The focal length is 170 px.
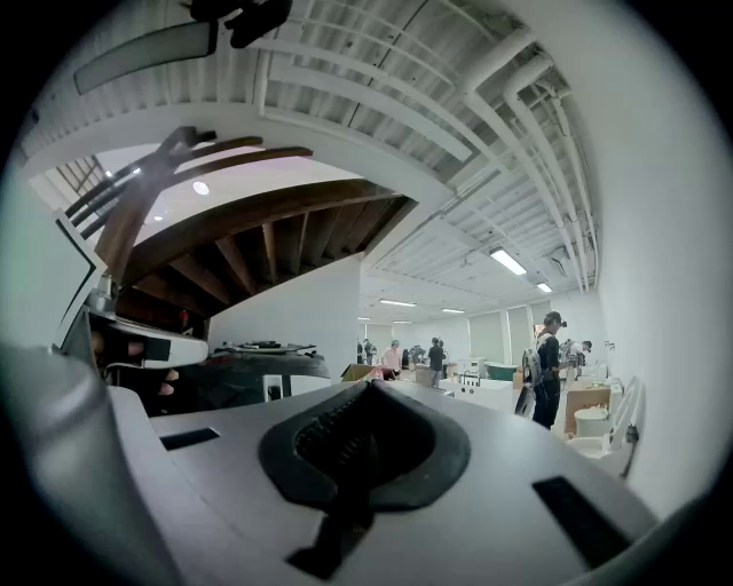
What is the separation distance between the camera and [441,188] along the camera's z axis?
1.269m

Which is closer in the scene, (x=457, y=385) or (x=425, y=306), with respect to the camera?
(x=457, y=385)

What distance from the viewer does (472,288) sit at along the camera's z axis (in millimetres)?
4271

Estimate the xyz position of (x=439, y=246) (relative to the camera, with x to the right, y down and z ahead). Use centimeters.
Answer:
(108.2, -71.5, 253.5)

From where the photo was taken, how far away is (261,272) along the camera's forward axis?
1645 mm

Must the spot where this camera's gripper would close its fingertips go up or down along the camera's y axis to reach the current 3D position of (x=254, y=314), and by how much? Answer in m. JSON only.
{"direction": "down", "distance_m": 0.199}

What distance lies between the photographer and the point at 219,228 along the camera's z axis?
2.294ft

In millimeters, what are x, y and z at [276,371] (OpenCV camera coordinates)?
(-411, 349, 680)

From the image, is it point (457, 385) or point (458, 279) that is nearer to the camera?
point (457, 385)

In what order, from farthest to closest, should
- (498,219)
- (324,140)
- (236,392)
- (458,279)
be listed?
1. (458,279)
2. (498,219)
3. (324,140)
4. (236,392)

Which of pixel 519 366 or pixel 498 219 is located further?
pixel 519 366

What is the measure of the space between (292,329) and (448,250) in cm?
256.6

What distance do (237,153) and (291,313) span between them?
5.612 feet

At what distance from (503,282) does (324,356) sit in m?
4.236

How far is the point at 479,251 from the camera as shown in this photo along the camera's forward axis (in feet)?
7.163

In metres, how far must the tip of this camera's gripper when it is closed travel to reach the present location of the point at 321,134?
1.361

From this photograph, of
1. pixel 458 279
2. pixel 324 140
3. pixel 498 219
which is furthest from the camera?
pixel 458 279

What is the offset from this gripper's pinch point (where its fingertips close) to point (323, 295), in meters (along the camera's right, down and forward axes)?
(-0.601, -0.012, 2.162)

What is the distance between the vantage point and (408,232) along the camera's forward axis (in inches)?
75.45

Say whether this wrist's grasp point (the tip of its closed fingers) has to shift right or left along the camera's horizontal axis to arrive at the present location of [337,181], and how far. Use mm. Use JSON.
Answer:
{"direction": "left", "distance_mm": 222}

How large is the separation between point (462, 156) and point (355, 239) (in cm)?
147.9

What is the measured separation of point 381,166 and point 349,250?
4.399 ft

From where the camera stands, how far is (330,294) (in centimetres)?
231.7

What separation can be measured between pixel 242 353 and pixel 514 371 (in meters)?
6.556

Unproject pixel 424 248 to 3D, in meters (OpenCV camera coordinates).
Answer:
(0.873, -0.697, 2.642)

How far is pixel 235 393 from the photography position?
51.8cm

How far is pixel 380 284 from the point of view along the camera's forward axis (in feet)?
13.556
